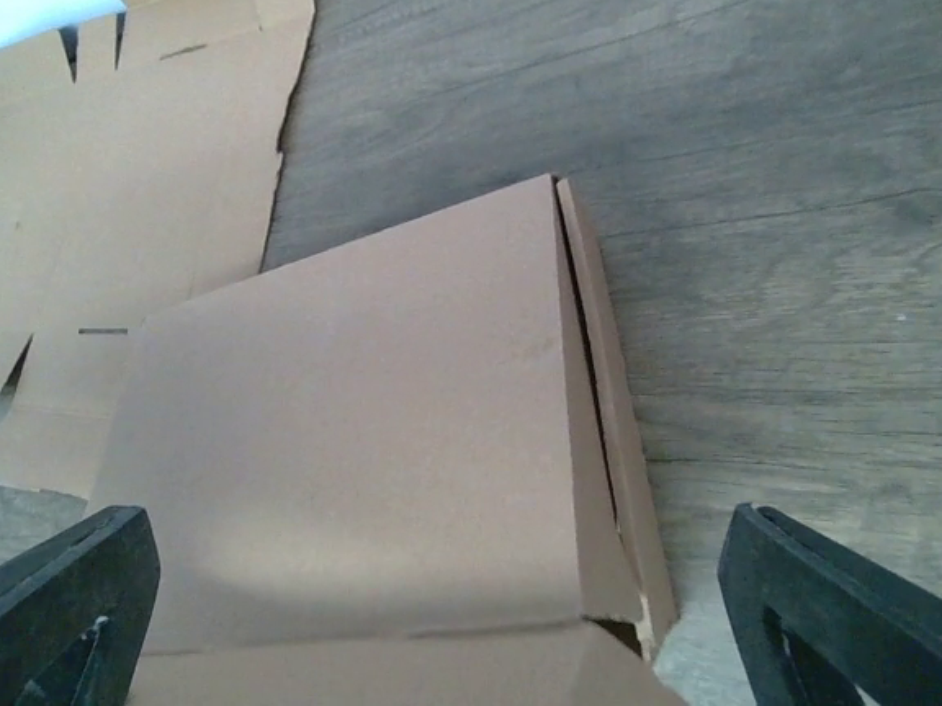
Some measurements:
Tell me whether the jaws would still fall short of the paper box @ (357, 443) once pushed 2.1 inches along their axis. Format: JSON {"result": true}
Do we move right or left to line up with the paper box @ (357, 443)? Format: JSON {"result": "left"}
